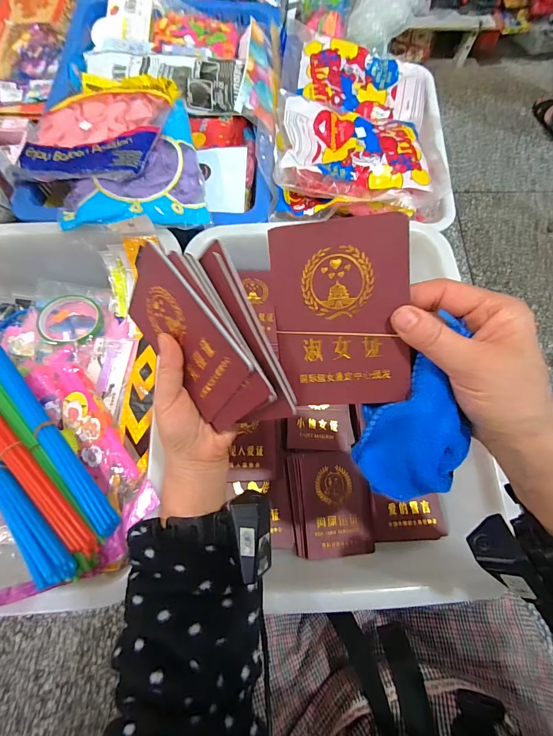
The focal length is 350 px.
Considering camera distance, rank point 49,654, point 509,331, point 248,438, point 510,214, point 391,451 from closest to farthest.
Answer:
point 509,331 < point 391,451 < point 248,438 < point 49,654 < point 510,214

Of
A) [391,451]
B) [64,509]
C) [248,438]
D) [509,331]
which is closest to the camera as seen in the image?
[509,331]

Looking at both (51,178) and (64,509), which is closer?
(64,509)

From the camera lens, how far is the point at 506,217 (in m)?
1.29

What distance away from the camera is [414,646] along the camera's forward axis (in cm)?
45.5

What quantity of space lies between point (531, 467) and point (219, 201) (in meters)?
0.49

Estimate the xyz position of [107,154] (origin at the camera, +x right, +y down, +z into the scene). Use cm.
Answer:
(-22.6, -28.7, 46.7)

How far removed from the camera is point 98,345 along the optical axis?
49.9 cm

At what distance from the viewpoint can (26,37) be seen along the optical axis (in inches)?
26.62

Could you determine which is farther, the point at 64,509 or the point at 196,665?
the point at 64,509

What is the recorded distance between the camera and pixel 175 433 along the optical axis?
283 millimetres

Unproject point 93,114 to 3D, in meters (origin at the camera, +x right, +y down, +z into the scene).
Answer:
(-0.270, -0.373, 0.513)

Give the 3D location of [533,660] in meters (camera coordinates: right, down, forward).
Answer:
(0.318, 0.364, 0.433)

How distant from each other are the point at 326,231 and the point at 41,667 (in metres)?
1.21

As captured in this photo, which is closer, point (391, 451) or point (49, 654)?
point (391, 451)

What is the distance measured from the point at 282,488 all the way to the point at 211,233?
1.138 feet

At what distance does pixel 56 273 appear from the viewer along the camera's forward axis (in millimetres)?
582

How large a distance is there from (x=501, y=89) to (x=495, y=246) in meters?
0.79

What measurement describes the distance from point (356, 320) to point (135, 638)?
294mm

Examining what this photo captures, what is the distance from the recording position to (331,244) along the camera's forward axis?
0.22 m

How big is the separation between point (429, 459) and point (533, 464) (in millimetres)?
62

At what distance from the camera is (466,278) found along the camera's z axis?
3.946 ft

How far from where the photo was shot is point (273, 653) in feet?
1.56
